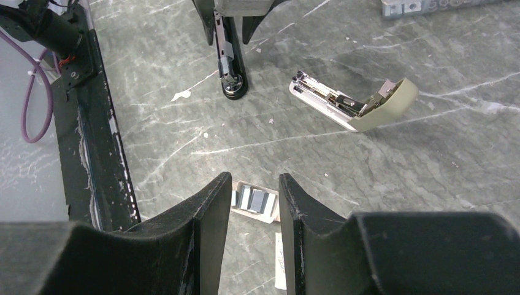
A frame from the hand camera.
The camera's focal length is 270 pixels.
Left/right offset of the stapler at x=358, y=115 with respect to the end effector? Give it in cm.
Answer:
right by 9.7 centimetres
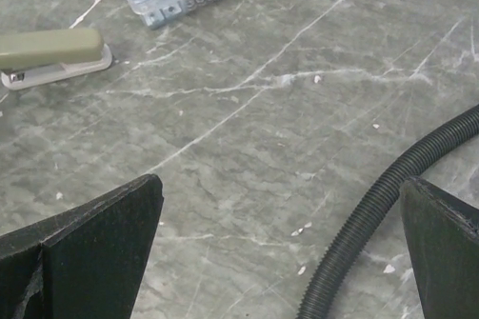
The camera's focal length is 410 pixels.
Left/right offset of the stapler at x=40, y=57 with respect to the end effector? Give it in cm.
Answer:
left by 23.2 centimetres
